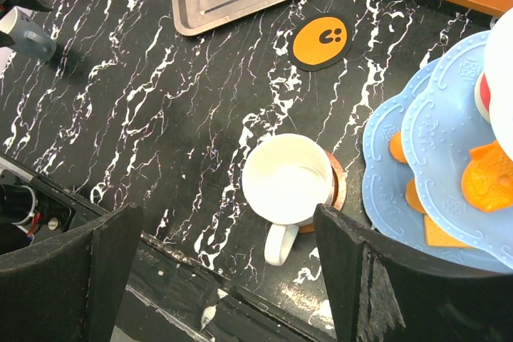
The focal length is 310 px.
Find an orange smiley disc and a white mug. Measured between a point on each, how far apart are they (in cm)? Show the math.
Orange smiley disc: pixel (322, 37), depth ≈ 41.9 cm
White mug: pixel (34, 44), depth ≈ 55.3 cm
Gap in the image plane ≈ 48.8 cm
Depth gap = 55.3 − 41.9 = 13.4 cm
Straight-line distance = √(gap in the image plane² + depth gap²) = √(48.8² + 13.4²) = 50.6 cm
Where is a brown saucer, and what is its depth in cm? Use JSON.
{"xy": [340, 174], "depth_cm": 36.4}
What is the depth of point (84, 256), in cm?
9.5
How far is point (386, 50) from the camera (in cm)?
38.8
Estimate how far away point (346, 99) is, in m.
0.392
